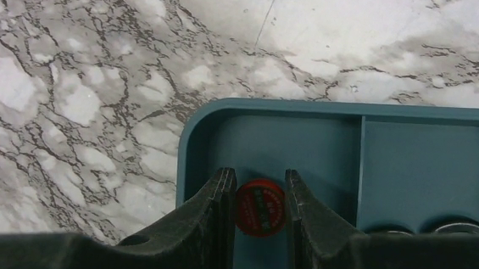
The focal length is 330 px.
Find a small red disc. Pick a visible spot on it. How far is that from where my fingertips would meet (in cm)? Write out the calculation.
Where the fingertips would meet: at (260, 178), depth: about 14.9 cm
Small red disc: at (259, 198), depth: about 14.3 cm
Forward = object depth - fingertip depth = 14.3 - 14.9 = -0.6 cm
Right of the fingertips: about 0.0 cm
Down from the fingertips: about 0.8 cm
Straight-line distance = sqrt(forward^2 + right^2 + down^2) = sqrt((-0.6)^2 + 0.0^2 + 0.8^2) = 1.0 cm
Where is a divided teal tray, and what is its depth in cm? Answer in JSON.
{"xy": [407, 166], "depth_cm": 15.9}
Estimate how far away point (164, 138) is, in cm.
17.6
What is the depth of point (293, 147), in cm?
16.6
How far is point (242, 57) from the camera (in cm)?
17.1
